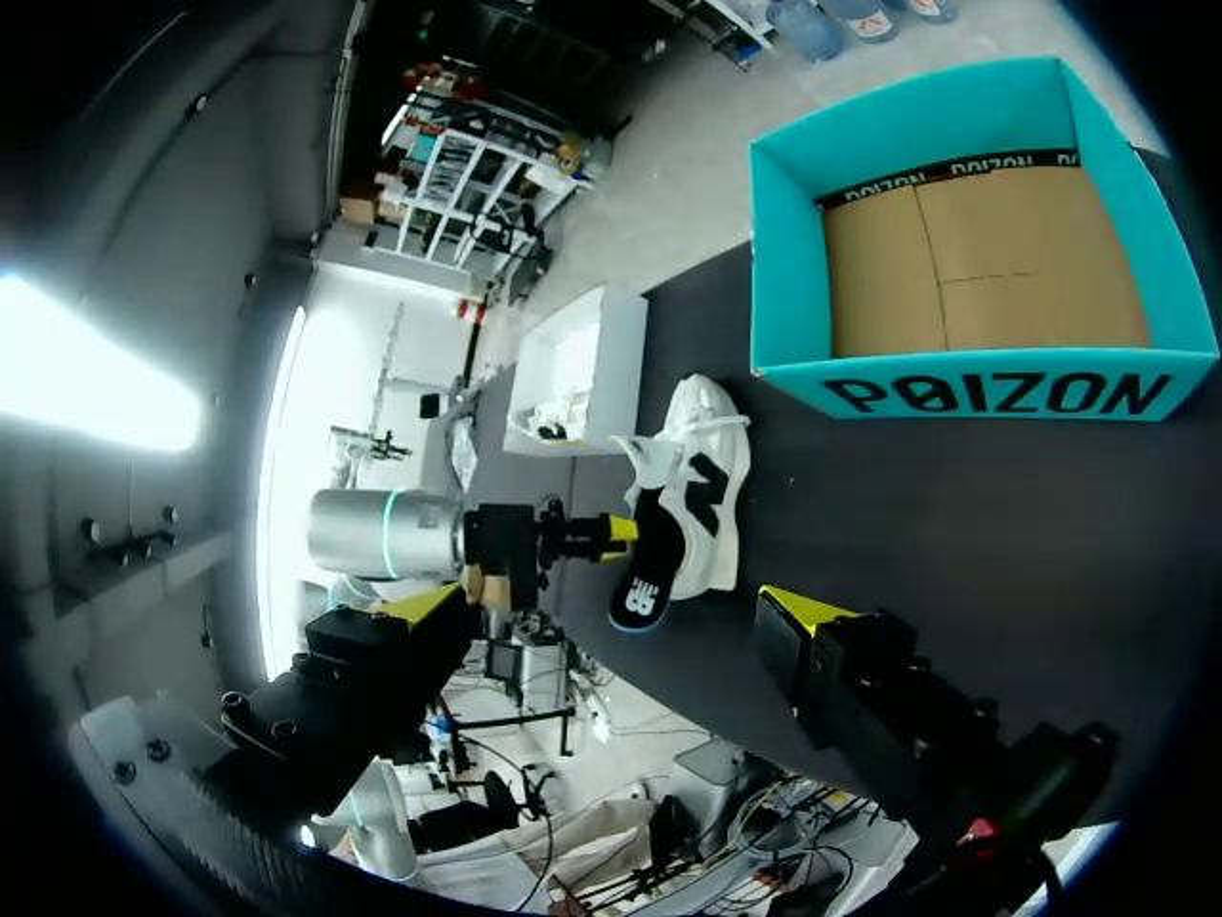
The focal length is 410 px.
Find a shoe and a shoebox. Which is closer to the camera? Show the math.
Shoe: pixel (694, 467), depth: about 45.8 cm
Shoebox: pixel (884, 247), depth: about 33.8 cm
Depths: 33.8 < 45.8
Closer: shoebox
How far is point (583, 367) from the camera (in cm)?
87.3
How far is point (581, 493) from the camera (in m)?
0.814
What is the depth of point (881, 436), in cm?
34.7
